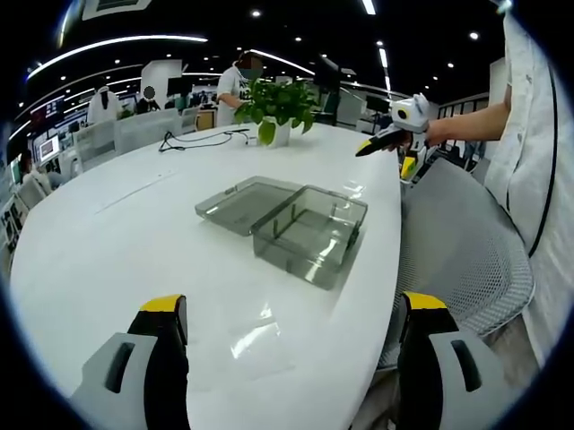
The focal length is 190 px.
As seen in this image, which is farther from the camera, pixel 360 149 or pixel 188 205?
pixel 360 149

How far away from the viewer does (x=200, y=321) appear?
153 mm

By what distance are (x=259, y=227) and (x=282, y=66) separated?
5.951 meters

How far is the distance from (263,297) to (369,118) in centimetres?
603.3

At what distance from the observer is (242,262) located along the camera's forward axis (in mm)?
230

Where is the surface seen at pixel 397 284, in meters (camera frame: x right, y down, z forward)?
(0.149, 0.099, 0.221)

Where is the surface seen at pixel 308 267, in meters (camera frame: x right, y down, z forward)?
(0.019, 0.058, 0.197)

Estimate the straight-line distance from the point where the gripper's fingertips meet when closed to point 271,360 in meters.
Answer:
0.078

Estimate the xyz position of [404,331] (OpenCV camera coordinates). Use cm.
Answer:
(5.5, 5.7, 6.6)

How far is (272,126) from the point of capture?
0.648 metres

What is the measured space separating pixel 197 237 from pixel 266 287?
0.435 ft

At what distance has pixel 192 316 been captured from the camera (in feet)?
0.508

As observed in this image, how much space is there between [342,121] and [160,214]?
6.064m

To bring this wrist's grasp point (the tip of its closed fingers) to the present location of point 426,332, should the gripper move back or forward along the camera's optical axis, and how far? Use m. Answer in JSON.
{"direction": "back", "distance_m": 0.061}

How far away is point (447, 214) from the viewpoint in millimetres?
237

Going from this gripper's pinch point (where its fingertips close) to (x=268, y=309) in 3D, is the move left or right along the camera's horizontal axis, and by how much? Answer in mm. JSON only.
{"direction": "left", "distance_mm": 27}

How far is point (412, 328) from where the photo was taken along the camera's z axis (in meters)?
0.062

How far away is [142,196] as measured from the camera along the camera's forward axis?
1.105 ft

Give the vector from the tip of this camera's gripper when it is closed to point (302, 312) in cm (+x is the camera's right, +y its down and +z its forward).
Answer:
(0.9, 4.5, 6.4)

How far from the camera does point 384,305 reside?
186 mm

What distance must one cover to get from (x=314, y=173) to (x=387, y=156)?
612 mm

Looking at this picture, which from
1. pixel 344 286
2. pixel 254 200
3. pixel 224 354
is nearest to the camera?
pixel 224 354

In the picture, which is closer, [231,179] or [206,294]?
[206,294]

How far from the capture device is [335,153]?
751mm

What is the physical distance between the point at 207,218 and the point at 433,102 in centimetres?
622.2

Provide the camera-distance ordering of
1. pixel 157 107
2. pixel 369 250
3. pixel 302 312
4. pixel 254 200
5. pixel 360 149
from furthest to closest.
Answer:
pixel 157 107, pixel 360 149, pixel 254 200, pixel 369 250, pixel 302 312

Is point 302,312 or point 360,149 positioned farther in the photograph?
point 360,149
